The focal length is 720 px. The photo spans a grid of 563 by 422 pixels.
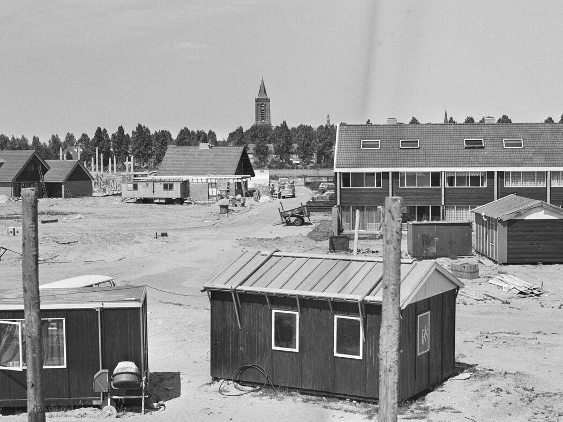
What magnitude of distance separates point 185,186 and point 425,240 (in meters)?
42.0

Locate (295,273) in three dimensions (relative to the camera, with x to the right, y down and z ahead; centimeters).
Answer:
(34, 152, 1761)

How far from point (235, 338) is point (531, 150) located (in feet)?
115

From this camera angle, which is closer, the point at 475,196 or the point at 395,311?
the point at 395,311

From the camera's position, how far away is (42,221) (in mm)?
52639

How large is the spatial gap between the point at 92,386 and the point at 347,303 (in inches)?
235

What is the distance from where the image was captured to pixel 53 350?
53.4ft

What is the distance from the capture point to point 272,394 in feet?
55.4

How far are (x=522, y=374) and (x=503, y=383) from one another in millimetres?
1093

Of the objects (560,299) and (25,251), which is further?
(560,299)

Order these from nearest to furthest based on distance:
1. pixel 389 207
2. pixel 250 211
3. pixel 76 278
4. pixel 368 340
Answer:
1. pixel 389 207
2. pixel 368 340
3. pixel 76 278
4. pixel 250 211

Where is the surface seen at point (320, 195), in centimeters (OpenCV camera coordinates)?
(415, -162, 7659)

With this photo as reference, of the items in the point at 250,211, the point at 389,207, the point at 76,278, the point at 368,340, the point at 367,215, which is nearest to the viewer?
the point at 389,207

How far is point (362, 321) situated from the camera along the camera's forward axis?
630 inches

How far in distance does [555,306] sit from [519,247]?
27.1ft

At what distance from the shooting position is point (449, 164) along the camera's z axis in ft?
152

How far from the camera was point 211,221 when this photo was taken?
179 ft

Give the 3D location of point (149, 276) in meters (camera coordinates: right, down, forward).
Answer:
(-5.82, 2.90, 32.24)

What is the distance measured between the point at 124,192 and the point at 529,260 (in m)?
49.4

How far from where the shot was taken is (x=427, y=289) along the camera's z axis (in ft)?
54.2

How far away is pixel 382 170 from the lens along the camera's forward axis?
4594 cm

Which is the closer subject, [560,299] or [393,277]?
[393,277]

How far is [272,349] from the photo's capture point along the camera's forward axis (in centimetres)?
1724
